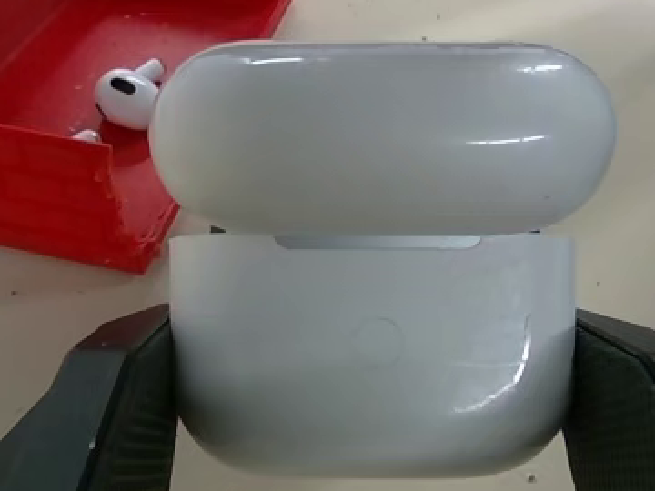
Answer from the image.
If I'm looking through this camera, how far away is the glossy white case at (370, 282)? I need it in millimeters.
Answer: Looks like 86 mm.
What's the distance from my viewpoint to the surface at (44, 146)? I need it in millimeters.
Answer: I'd estimate 169 mm.
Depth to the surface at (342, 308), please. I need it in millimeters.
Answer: That's 85 mm.
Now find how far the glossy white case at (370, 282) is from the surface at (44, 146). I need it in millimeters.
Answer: I'd say 114 mm.
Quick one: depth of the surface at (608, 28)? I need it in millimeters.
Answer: The depth is 343 mm.
